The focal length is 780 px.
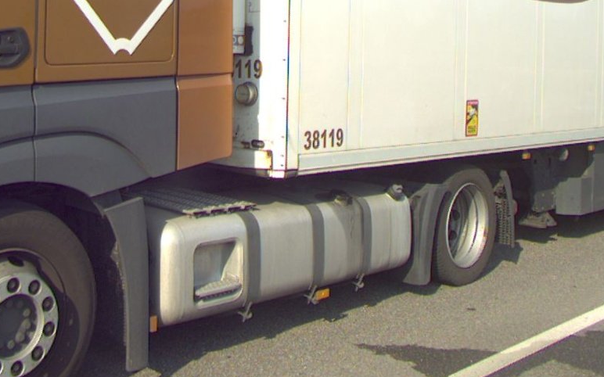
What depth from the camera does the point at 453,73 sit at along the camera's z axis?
17.8ft

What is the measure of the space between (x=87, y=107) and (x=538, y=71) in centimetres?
421

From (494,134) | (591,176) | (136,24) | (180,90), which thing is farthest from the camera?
(591,176)

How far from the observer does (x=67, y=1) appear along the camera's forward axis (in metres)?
3.10

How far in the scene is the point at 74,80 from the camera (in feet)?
10.4

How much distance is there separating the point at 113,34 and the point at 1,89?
59 centimetres

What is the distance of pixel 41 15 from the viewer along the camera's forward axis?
3.03 metres

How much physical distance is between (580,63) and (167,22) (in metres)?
4.52

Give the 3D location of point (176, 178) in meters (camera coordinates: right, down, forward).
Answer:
(-0.86, -0.05, 5.36)

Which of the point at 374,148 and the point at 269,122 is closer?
the point at 269,122

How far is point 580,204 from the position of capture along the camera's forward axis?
24.5 feet

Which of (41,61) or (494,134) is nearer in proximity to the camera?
(41,61)

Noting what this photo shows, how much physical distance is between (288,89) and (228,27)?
46cm

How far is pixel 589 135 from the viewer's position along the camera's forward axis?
23.8 feet

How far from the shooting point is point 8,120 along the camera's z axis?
9.73ft

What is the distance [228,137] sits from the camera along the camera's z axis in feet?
12.8

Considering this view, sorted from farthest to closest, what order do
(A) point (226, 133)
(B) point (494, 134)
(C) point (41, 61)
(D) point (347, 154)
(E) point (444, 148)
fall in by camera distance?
(B) point (494, 134) → (E) point (444, 148) → (D) point (347, 154) → (A) point (226, 133) → (C) point (41, 61)

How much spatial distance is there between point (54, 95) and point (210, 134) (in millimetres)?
925

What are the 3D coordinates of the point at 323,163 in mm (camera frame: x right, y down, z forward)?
(117, -143, 4698)

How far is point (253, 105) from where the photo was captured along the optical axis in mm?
4327

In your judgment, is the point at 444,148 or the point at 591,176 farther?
the point at 591,176

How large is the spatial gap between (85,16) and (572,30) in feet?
15.9

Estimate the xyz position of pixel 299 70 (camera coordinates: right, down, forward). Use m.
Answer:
(-0.02, -0.62, 4.27)
